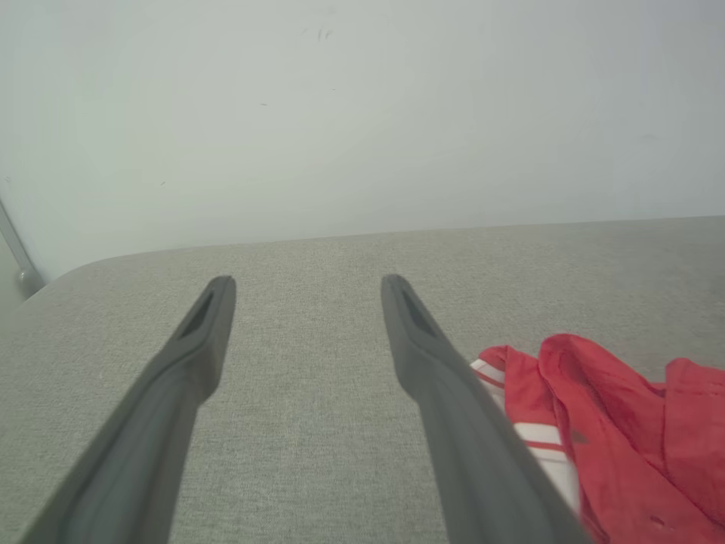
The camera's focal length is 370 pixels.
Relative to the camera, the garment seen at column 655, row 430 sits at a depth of nineteen centimetres.
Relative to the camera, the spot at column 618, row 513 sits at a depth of seventeen centimetres.
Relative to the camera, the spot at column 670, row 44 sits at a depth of fifty-nine centimetres.
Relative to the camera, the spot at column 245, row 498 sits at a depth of twenty centimetres.
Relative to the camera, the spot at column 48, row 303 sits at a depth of thirty-nine centimetres.
